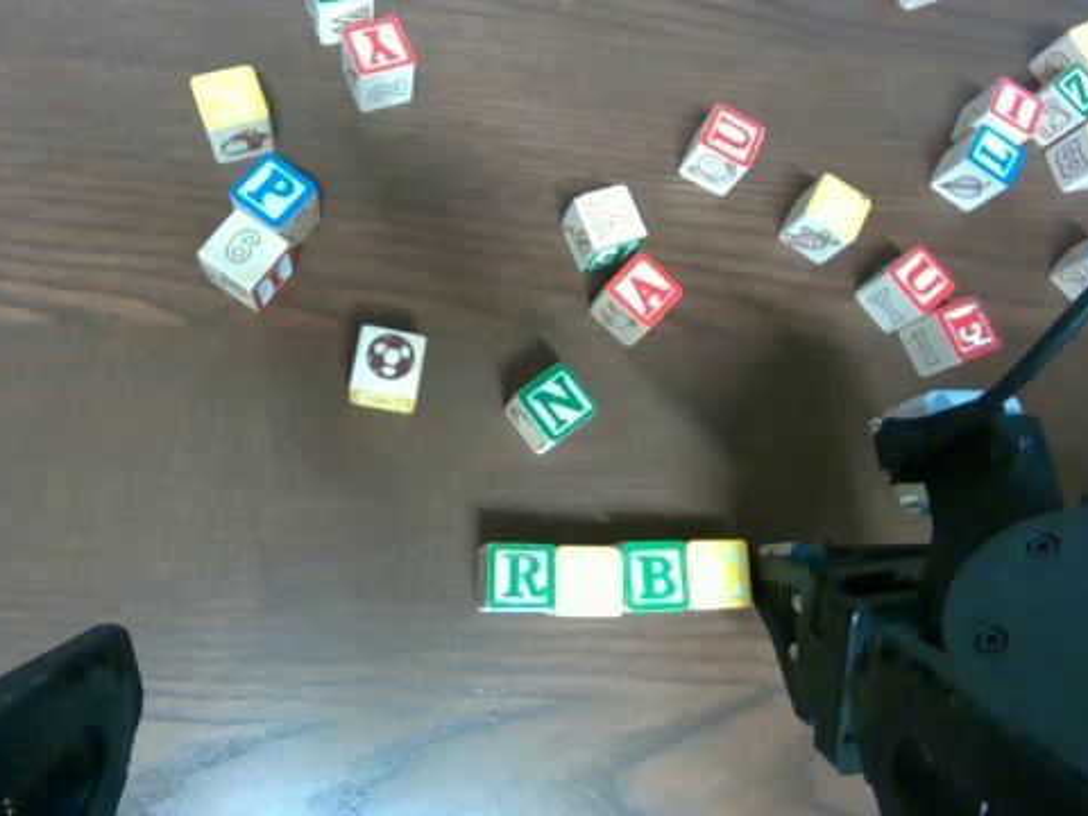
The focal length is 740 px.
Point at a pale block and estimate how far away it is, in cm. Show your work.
Pixel: (379, 60)
Endpoints: (346, 71), (414, 55)
Size in the image = √((414 − 346)² + (71 − 55)²) = 70 px
True size ≈ 3.5 cm
Depth = focal length × true size / size in the image = 740 × 3.5 / 70 = 37.0 cm
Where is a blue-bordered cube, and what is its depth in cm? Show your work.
Pixel: (273, 193)
Endpoints: (247, 173), (314, 223)
Size in the image = √((314 − 247)² + (223 − 173)²) = 84 px
True size ≈ 3.7 cm
Depth = focal length × true size / size in the image = 740 × 3.7 / 84 = 32.6 cm
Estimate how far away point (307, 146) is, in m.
0.382
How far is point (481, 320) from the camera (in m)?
0.373
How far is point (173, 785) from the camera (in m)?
0.302
